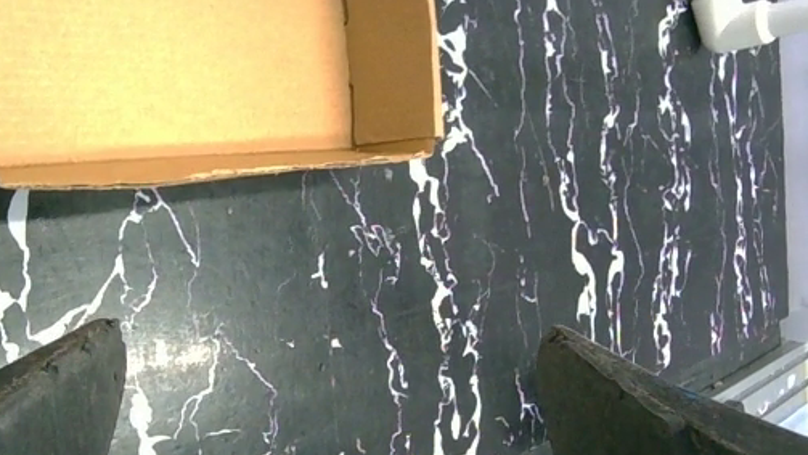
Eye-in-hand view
Q: Compute the lateral displacement of the paper box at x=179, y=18 from the center of the fingertips.
A) right by 6 cm
B) left by 6 cm
A: B) left by 6 cm
Q: Project the fingertip-to-paper box vector onto the approach axis: how long is it?
A) 8 cm
B) 4 cm
C) 32 cm
D) 16 cm
A: D) 16 cm
